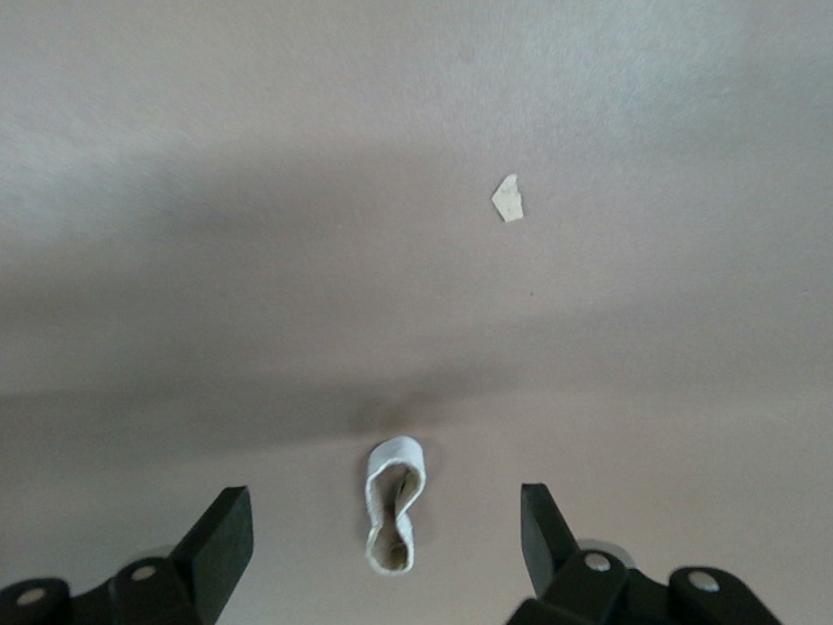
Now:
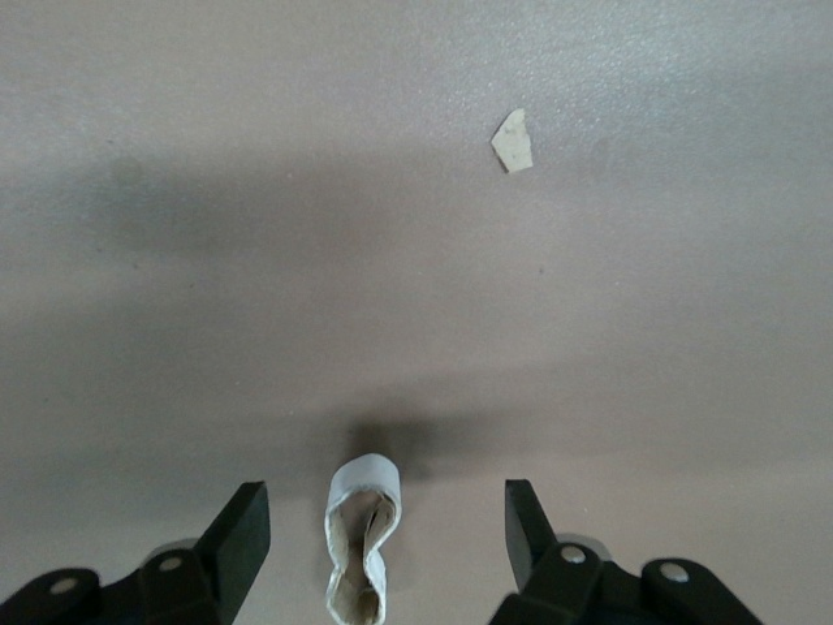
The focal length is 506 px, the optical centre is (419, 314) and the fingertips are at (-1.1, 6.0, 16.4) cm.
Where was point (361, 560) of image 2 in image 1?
[393, 520]
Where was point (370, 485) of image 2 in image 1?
[400, 461]
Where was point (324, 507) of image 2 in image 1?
[365, 476]
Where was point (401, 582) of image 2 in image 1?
[425, 537]
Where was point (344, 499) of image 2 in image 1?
[379, 471]
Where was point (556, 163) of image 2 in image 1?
[541, 213]
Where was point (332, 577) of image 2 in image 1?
[371, 531]
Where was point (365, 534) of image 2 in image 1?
[396, 499]
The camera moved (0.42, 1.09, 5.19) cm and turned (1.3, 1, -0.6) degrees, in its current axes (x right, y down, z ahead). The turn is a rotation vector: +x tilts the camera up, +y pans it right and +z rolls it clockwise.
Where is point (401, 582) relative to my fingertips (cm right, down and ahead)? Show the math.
Match in image 1: (425, 537)
Lens distortion: small
Without the rotation = (425, 537) rotated by (-1.3, -1, 0.6) degrees = (414, 551)
Parallax in y = 551 − 582 = -31 px
Pixels from centre = 551 − 314 = 237 px
Depth = (focal length × move down − pixels from centre × move ahead) / parallax = (506 × 1.09 − 237 × 5.19) / (-31) = (551.54 − 1230.03) / (-31) = -678.49 / (-31) = 21.9 cm
Right of the camera = (x − centre x) × depth / focal length = (401 − 419) × 21.9 / 506 = -0.8 cm
Down from the camera = (y − centre y) × depth / focal length = (582 − 314) × 21.9 / 506 = 11.6 cm
From the fingertips = (right, down, depth) − fingertips = (-0.8, 11.6, 21.9) − (-1.1, 6.0, 16.4) = (0.3, 5.6, 5.5) cm
Between the fingers? no
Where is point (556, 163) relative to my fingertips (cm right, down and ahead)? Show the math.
Match in image 1: (541, 213)
Lens distortion: small
Without the rotation = (541, 213) rotated by (-1.3, -1, 0.6) degrees = (532, 226)
Parallax in y = 226 − 163 = 63 px
Pixels from centre = 226 − 314 = -88 px
Depth = (focal length × move down − pixels from centre × move ahead) / parallax = (506 × 1.09 − (-88) × 5.19) / 63 = (551.54 − (-456.72)) / 63 = 1008.26 / 63 = 16.0 cm
Right of the camera = (x − centre x) × depth / focal length = (556 − 419) × 16.0 / 506 = 4.3 cm
Down from the camera = (y − centre y) × depth / focal length = (163 − 314) × 16.0 / 506 = -4.8 cm
From the fingertips = (right, down, depth) − fingertips = (4.3, -4.8, 16.0) − (-1.1, 6.0, 16.4) = (5.4, -10.8, -0.4) cm
Between the fingers? no
